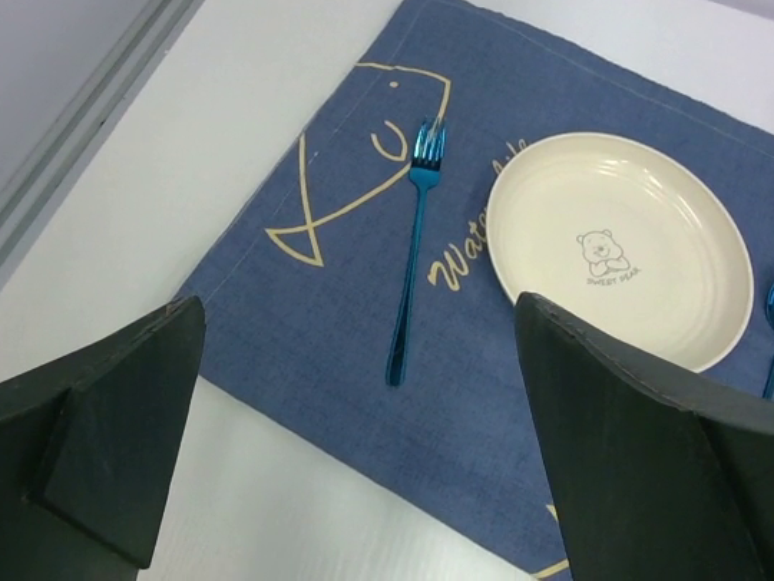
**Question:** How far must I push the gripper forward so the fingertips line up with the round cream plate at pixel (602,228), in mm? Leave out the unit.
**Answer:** 204

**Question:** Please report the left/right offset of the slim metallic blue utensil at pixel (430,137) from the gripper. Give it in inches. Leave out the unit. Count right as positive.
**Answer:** 2.3

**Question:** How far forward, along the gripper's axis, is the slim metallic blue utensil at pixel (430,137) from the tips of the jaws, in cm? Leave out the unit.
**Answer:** 27.6

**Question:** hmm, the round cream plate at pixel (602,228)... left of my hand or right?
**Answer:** right

